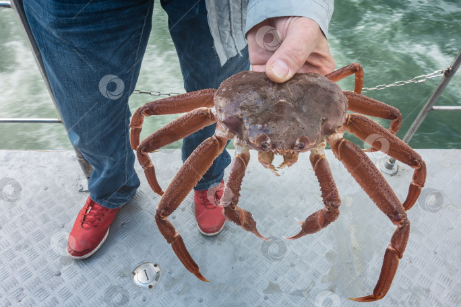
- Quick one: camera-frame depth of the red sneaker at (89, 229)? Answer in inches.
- Roughly 40.4in.
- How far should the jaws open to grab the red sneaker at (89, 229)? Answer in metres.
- It measures about 0.095m.
